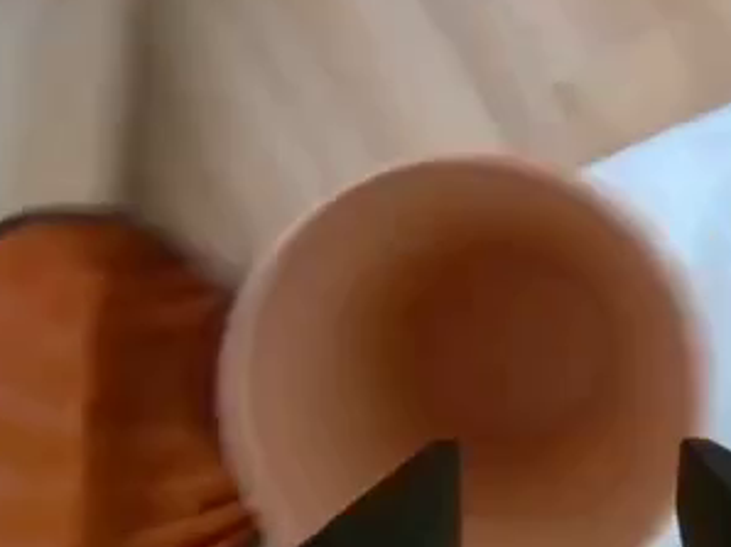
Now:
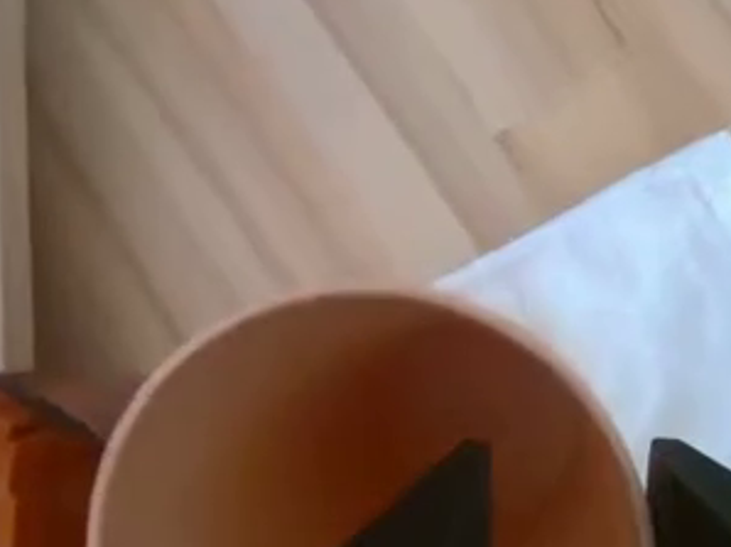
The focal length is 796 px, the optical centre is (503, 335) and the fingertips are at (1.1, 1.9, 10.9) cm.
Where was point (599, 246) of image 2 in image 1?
[641, 186]
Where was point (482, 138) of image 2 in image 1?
[541, 87]
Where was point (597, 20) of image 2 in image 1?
out of view
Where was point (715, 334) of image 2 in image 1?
out of view
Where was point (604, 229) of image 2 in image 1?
[647, 172]
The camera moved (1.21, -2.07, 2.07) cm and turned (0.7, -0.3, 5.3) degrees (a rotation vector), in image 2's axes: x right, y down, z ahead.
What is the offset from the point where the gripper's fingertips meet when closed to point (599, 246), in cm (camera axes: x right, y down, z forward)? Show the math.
In image 1: (641, 186)
Lens distortion: small
Corrected for the turn = (641, 186) rotated by (-0.7, 0.3, -5.3) degrees = (631, 184)
Parallax in y = 184 - 246 = -62 px
Pixels from centre = 184 - 335 = -151 px
Depth = (focal length * move down - pixels from centre * move ahead) / parallax = (796 * (-2.07) - (-151) * 2.07) / (-62) = (-1647.72 - (-312.57)) / (-62) = -1335.15 / (-62) = 21.5 cm
Right of the camera = (x - centre x) * depth / focal length = (599 - 503) * 21.5 / 796 = 2.6 cm
Down from the camera = (y - centre y) * depth / focal length = (246 - 335) * 21.5 / 796 = -2.4 cm
Offset = (right, down, depth) - fingertips = (2.6, -2.4, 21.5) - (1.1, 1.9, 10.9) = (1.5, -4.3, 10.6) cm
Between the fingers? no
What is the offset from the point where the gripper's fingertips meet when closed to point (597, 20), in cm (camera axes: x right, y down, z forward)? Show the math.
In image 1: out of view, so can't triangulate
Depth by eye ≈ 22.8 cm
Right of the camera = (x - centre x) * depth / focal length = (597 - 503) * 22.8 / 796 = 2.7 cm
Down from the camera = (y - centre y) * depth / focal length = (20 - 335) * 22.8 / 796 = -9.0 cm
Offset = (right, down, depth) - fingertips = (2.7, -9.0, 22.8) - (1.1, 1.9, 10.9) = (1.6, -10.9, 11.9) cm
Between the fingers? no
